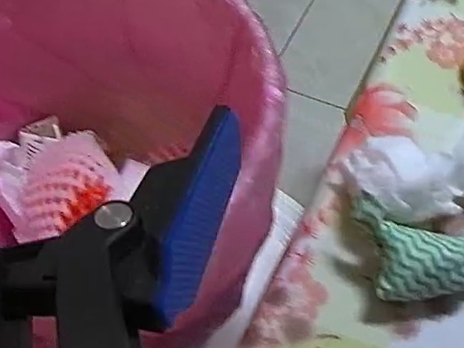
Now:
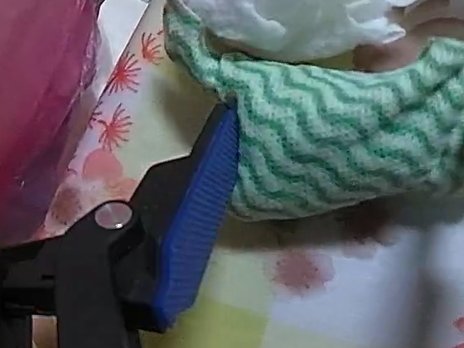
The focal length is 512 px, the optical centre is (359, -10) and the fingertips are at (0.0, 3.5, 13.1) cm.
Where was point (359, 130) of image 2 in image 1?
[455, 264]
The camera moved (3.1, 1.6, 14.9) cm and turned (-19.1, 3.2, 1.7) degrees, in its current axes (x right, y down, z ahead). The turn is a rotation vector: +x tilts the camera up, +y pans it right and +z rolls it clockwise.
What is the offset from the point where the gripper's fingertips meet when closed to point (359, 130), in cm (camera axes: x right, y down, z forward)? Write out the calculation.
Same point in image 1: (455, 264)
Lens distortion: too large to triangulate
Depth ≈ 11.5 cm
Right of the camera = (x - centre x) × depth / focal length = (359 - 359) × 11.5 / 512 = 0.0 cm
Down from the camera = (y - centre y) × depth / focal length = (130 - (-10)) × 11.5 / 512 = 3.1 cm
From the fingertips = (right, down, depth) - fingertips = (0.0, 3.1, 11.5) - (0.0, 3.5, 13.1) = (0.0, -0.4, -1.6) cm
Would closing now pinch that exact spot? yes
